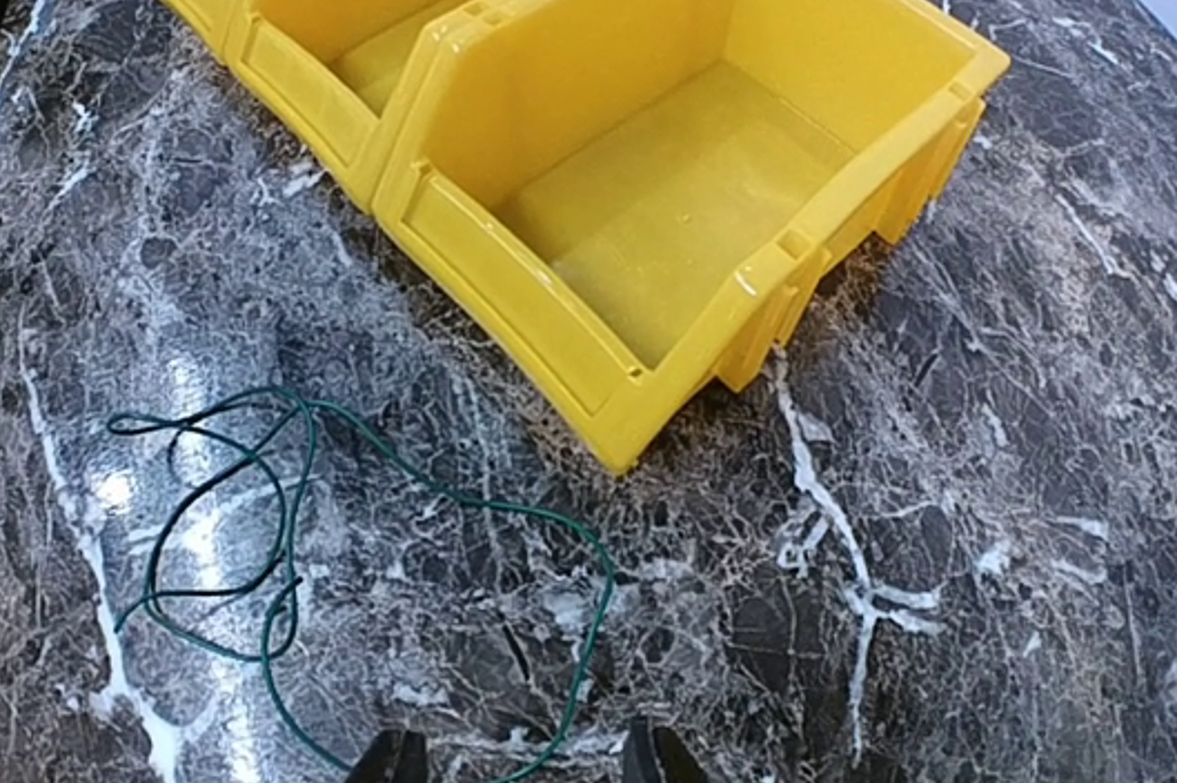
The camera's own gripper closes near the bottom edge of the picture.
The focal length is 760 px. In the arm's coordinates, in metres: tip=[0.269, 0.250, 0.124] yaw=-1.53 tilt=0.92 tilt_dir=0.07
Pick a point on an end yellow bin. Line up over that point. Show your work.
End yellow bin: at (664, 127)
Spot straight below the gripper: (543, 748)
Error right in the image ≈ 0.050 m
Error up in the image ≈ 0.219 m
Image right, in the arm's axes = (cos(yaw), sin(yaw)) = (cos(-1.53), sin(-1.53)) = (0.041, -0.999)
Image up, in the arm's axes = (-sin(yaw), cos(yaw)) = (0.999, 0.041)
Move = error right * image right + error up * image up = 0.050 * (0.041, -0.999) + 0.219 * (0.999, 0.041) = (0.221, -0.041) m
Target = tip + move = (0.269, 0.250) + (0.221, -0.041) = (0.490, 0.209) m
Length of the move = sqrt(0.221^2 + (-0.041)^2) = 0.225 m
Already lined up (within 0.02 m)? 0.225 >= 0.02, so no
